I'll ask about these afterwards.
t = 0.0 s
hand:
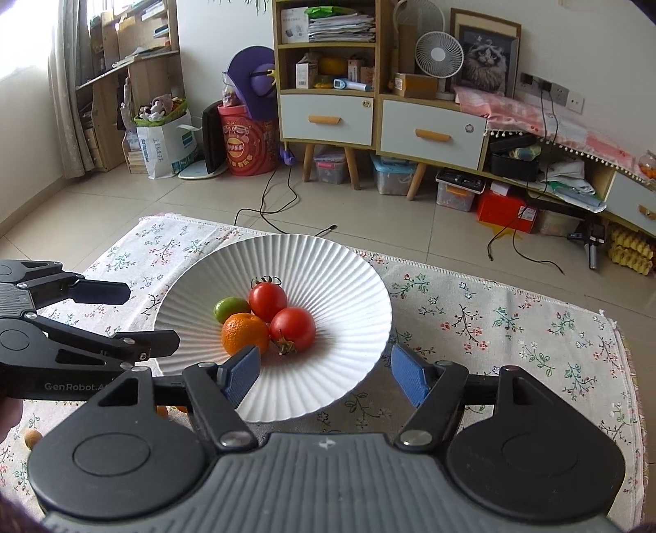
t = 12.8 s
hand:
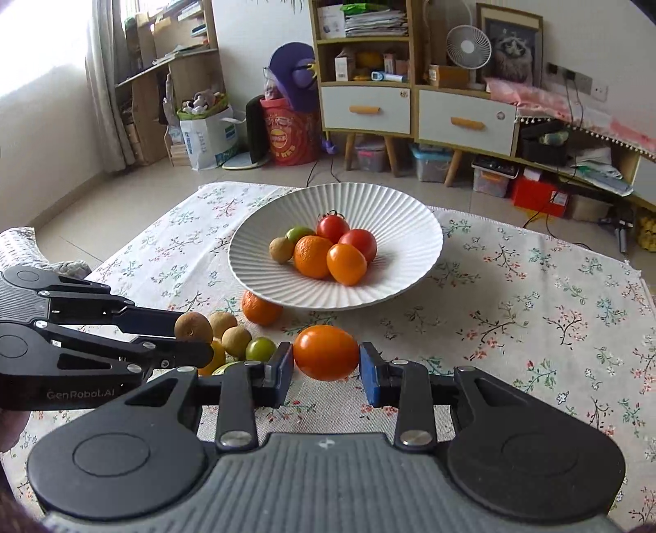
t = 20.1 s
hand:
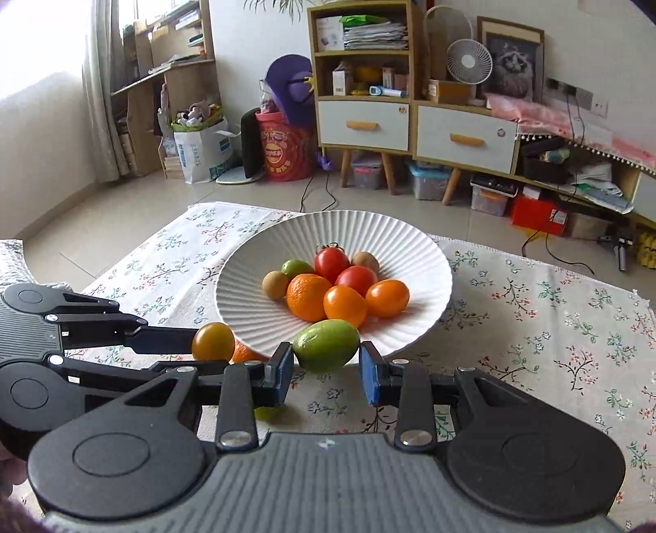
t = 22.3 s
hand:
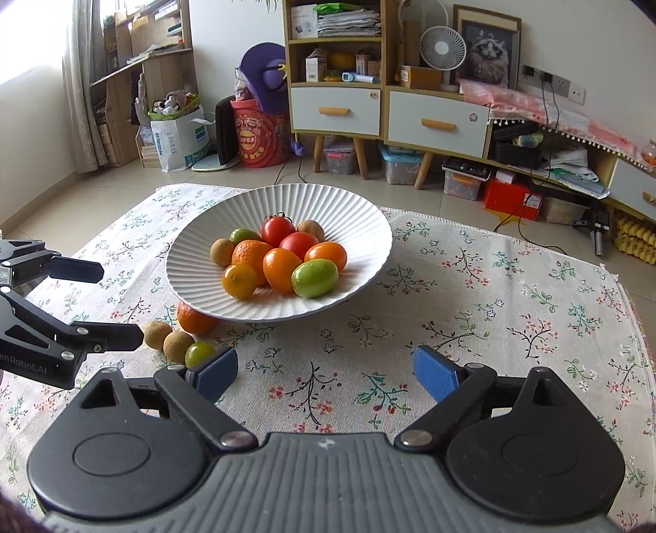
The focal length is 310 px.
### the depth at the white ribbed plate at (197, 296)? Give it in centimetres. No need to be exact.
23

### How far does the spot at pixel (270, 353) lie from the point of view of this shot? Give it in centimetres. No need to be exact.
22

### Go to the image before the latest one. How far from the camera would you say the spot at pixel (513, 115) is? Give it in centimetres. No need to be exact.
77

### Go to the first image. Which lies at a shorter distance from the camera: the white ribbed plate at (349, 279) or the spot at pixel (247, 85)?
white ribbed plate at (349, 279)

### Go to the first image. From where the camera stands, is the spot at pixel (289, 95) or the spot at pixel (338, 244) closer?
spot at pixel (338, 244)

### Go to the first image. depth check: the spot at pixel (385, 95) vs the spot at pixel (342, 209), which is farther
spot at pixel (342, 209)

